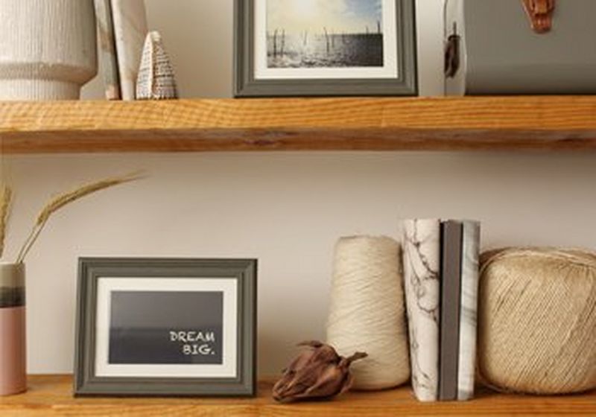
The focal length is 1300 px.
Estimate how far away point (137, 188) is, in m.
1.747
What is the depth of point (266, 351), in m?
1.738
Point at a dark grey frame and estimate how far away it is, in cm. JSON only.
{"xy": [167, 271], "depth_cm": 156.9}
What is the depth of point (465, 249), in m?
1.520
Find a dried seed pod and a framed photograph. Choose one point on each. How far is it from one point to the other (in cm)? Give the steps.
Dried seed pod: at (315, 374), depth ≈ 150.7 cm
Framed photograph: at (165, 327), depth ≈ 156.3 cm
Offset in the image plane ≈ 18.7 cm
Depth offset = 156.3 - 150.7 = 5.6 cm
Distance = sqrt(offset in the image plane^2 + depth offset^2) = sqrt(18.7^2 + 5.6^2) = 19.5 cm
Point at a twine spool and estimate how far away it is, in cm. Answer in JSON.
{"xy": [370, 311], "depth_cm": 155.6}
